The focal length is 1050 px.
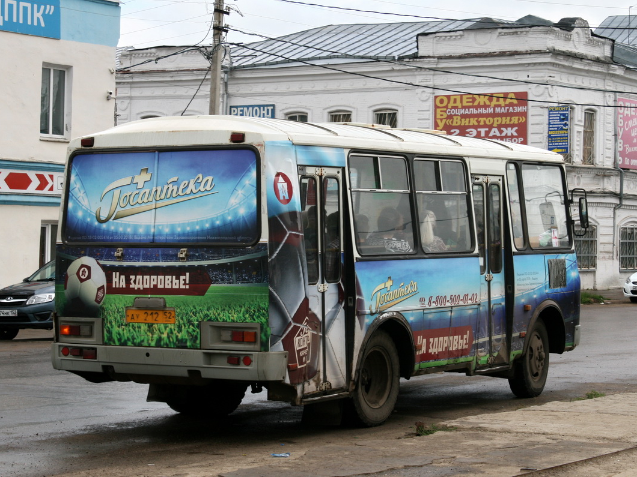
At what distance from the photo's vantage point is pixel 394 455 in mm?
8335

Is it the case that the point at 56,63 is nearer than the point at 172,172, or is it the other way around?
the point at 172,172

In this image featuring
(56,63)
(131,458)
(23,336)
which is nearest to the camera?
(131,458)

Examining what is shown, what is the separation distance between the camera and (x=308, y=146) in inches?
360

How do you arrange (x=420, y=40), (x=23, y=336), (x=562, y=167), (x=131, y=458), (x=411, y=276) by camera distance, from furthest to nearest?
(x=420, y=40) → (x=23, y=336) → (x=562, y=167) → (x=411, y=276) → (x=131, y=458)

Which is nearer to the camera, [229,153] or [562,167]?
[229,153]

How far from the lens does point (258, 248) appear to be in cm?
856

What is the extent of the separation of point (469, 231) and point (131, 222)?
155 inches

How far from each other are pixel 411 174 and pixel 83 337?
3578mm

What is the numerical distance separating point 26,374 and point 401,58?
26.8 m

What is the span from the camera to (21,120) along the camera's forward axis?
2474cm

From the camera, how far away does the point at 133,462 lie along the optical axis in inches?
316

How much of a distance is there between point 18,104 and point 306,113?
54.8 ft

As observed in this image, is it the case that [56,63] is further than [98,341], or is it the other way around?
[56,63]

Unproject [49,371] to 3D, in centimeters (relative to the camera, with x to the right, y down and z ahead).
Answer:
(-360, 179, 1410)

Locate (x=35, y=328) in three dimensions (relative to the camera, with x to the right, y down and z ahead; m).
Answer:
(-5.35, 1.71, 19.93)

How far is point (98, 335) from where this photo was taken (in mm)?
9151

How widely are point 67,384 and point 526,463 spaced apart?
22.0 ft

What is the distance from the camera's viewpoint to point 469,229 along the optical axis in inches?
446

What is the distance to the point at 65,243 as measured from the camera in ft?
31.0

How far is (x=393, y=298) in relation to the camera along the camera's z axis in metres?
10.1

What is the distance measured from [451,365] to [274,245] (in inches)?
127

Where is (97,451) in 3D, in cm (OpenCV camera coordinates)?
(-179, 173, 853)
